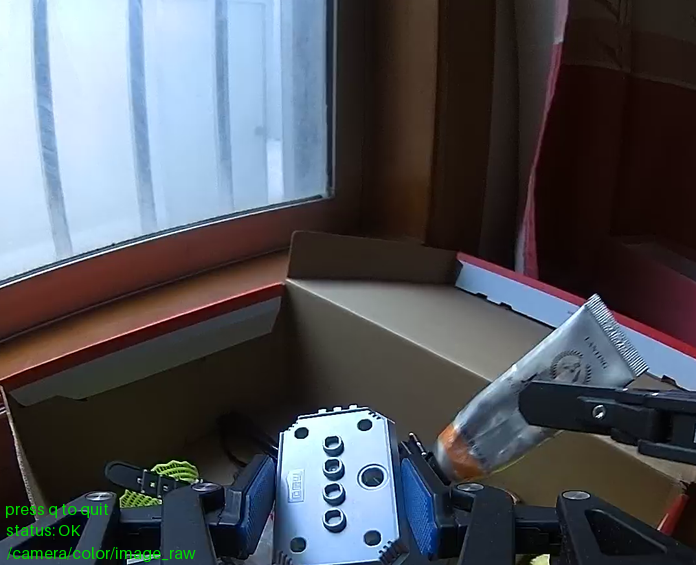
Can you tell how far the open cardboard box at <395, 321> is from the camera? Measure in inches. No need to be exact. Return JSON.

{"value_in": 13}

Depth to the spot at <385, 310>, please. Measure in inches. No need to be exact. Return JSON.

{"value_in": 14}

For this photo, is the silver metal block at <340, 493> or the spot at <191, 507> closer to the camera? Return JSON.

{"value": "spot at <191, 507>"}

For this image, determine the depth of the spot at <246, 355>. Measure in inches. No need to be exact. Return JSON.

{"value_in": 15}

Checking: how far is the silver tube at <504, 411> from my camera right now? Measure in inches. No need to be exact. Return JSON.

{"value_in": 7}

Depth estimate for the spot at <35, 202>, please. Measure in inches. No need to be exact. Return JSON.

{"value_in": 18}

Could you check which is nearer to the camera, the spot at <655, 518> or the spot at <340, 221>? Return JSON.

{"value": "spot at <655, 518>"}

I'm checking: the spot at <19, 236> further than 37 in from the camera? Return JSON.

{"value": false}

